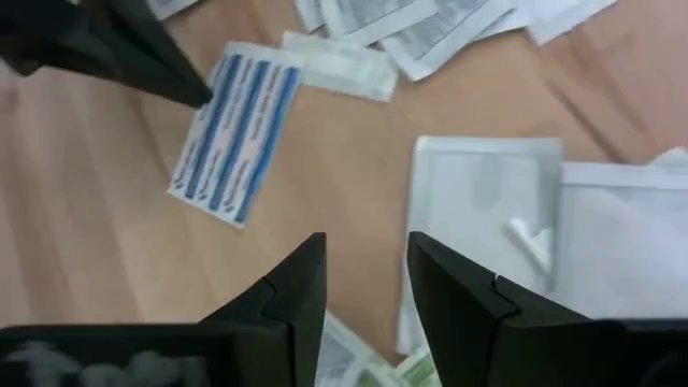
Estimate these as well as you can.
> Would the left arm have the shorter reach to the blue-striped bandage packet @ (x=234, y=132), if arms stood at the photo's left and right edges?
Yes
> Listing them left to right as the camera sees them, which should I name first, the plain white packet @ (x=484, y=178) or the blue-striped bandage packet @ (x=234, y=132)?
The blue-striped bandage packet
